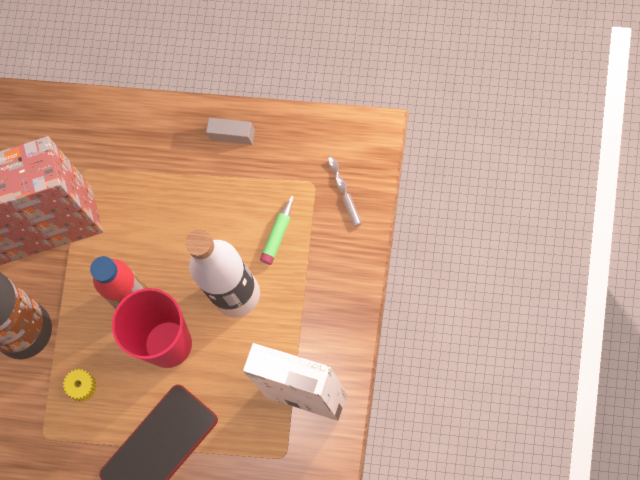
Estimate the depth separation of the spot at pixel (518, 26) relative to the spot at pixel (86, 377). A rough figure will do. 97 cm
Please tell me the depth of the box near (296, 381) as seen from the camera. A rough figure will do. 191 cm
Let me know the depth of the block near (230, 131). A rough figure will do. 215 cm
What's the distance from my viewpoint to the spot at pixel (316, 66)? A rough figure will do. 309 cm
